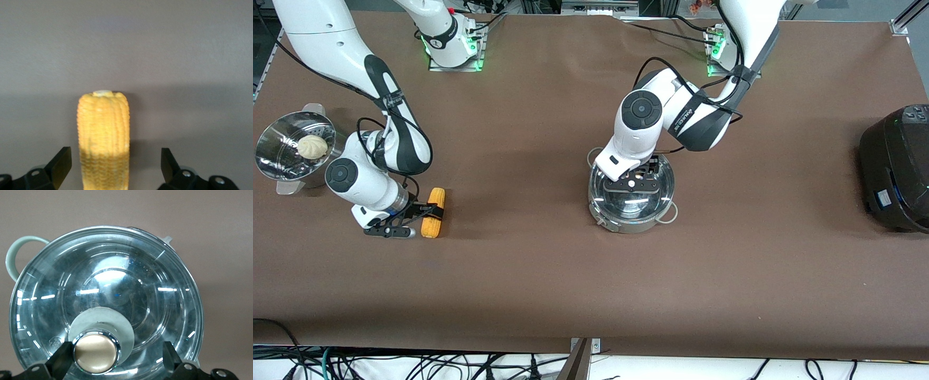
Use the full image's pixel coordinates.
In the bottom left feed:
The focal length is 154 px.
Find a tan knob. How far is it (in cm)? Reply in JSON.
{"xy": [95, 352], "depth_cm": 13.4}
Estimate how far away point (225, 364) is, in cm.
34.4
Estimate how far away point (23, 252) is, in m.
0.314
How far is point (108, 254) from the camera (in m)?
0.207
